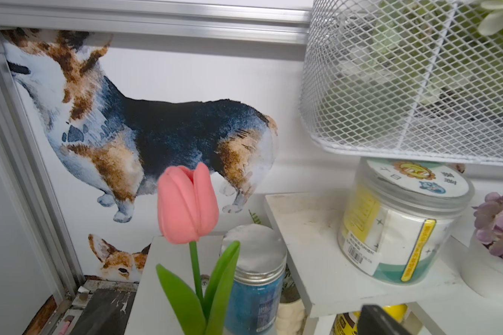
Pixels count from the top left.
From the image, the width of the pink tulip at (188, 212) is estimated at 0.03m.
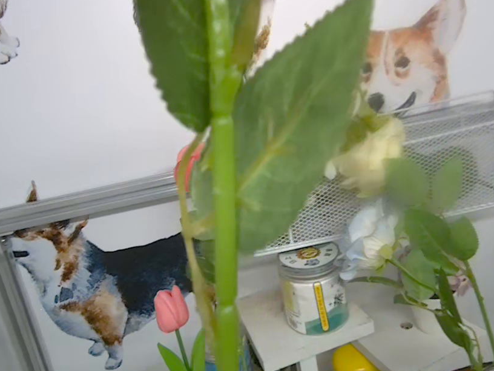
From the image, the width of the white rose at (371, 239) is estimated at 0.05m.
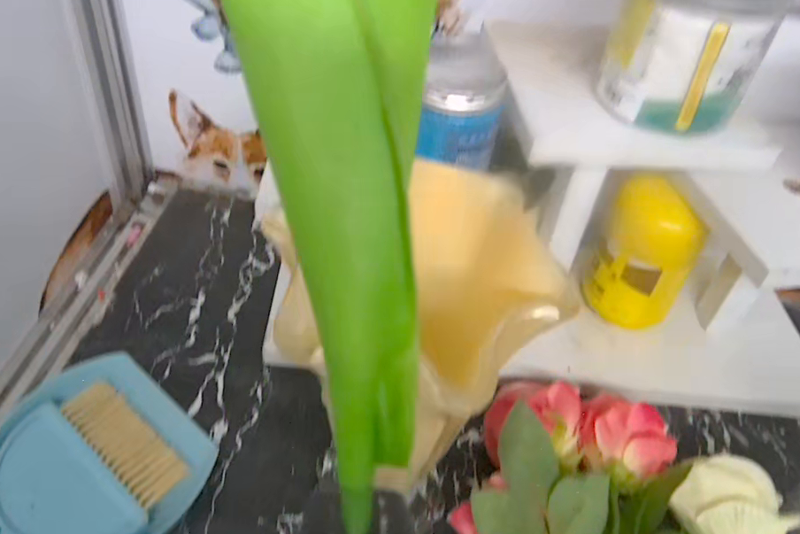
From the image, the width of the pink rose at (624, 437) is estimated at 0.06m.
